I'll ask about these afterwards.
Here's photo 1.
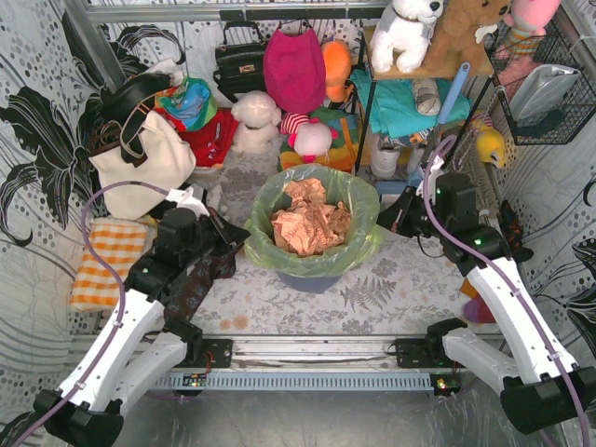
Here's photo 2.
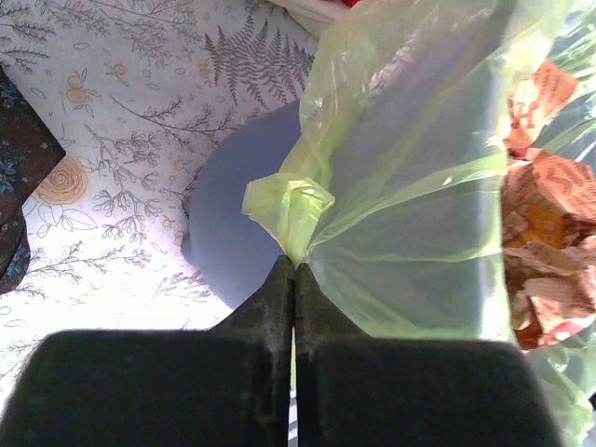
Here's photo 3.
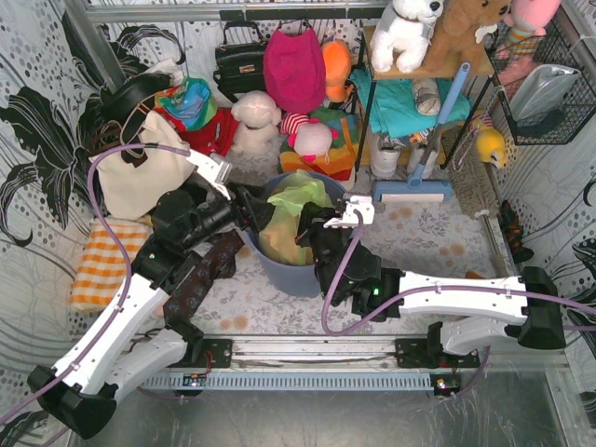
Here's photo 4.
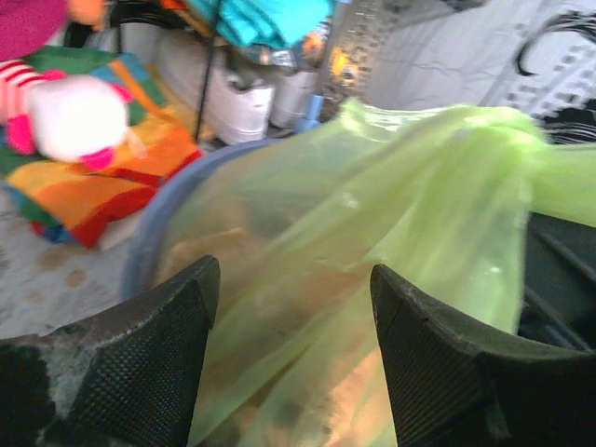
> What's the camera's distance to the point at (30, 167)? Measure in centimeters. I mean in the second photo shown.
23.9 centimetres
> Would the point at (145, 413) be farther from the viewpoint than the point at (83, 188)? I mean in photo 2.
No
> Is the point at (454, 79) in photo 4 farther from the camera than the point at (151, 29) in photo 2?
Yes
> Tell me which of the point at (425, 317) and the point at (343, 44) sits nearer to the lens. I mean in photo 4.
The point at (425, 317)
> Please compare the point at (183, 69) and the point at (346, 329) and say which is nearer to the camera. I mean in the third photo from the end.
The point at (346, 329)
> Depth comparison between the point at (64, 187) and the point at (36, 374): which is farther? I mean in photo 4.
The point at (64, 187)
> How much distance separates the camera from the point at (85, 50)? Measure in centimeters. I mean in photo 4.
54.9 centimetres
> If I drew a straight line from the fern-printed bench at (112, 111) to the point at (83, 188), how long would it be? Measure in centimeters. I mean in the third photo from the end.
6.7 centimetres
